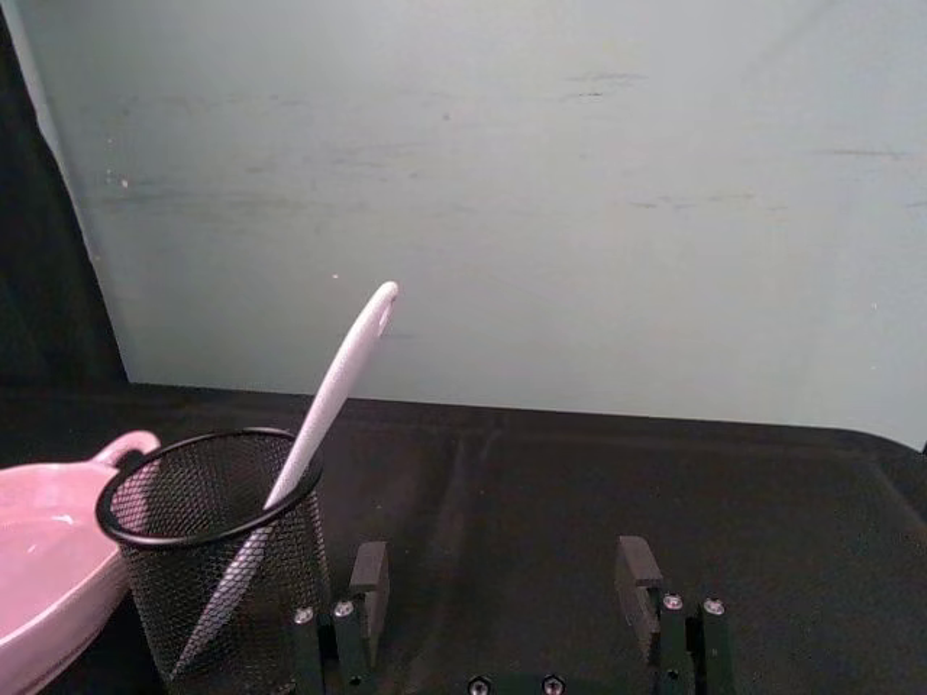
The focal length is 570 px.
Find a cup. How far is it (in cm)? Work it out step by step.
Location: (161, 579)
Edge pixels: (129, 571), (324, 557)
Size in the image = sqrt((324 - 129)**2 + (571 - 557)**2) = 196 px
True size ~ 7.9 cm
Distance from the camera = focal length * true size / size in the image = 570 * 7.9 / 196 = 23.0 cm
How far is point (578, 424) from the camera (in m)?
0.48
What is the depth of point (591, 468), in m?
0.42
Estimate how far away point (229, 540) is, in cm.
21.6
